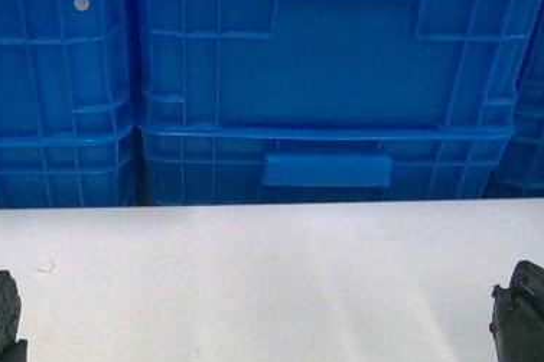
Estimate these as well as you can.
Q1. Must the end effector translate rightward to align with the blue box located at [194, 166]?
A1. no

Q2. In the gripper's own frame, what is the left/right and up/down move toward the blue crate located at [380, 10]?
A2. right by 119 millimeters, down by 51 millimeters

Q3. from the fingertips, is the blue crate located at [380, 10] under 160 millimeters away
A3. no

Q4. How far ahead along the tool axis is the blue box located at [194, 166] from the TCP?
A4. around 349 millimeters

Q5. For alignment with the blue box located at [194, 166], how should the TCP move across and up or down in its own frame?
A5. left by 21 millimeters, down by 184 millimeters

